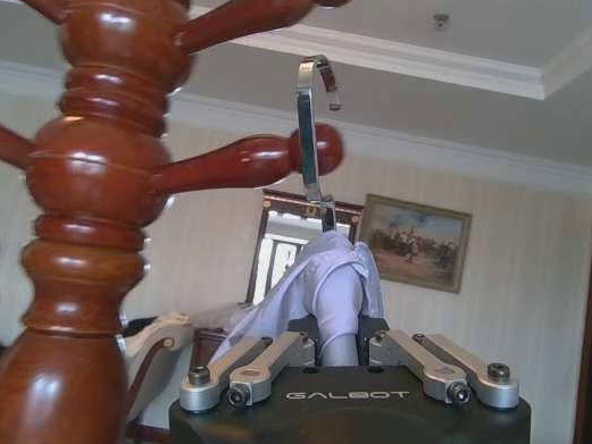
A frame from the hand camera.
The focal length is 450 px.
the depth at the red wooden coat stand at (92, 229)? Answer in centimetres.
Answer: 25.9 centimetres
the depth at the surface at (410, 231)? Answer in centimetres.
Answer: 334.9 centimetres
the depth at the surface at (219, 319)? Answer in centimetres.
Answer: 289.0 centimetres
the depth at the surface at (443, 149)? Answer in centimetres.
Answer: 344.1 centimetres
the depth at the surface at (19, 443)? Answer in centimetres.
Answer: 23.7 centimetres
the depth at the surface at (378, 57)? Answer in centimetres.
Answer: 244.4 centimetres
